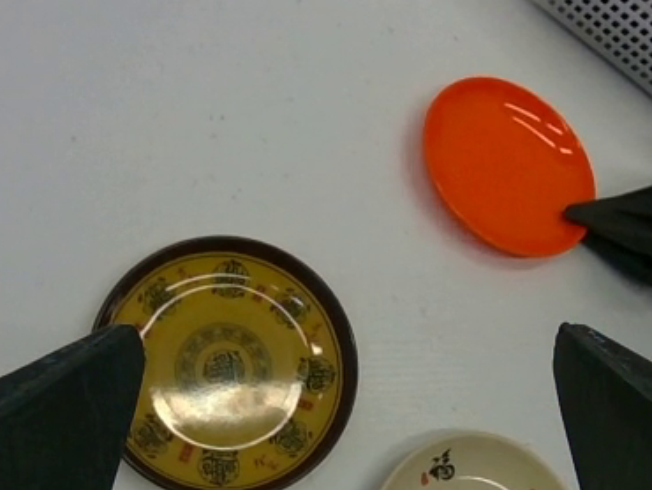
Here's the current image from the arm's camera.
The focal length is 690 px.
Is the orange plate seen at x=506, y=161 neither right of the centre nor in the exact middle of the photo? no
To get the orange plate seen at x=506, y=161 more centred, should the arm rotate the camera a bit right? yes
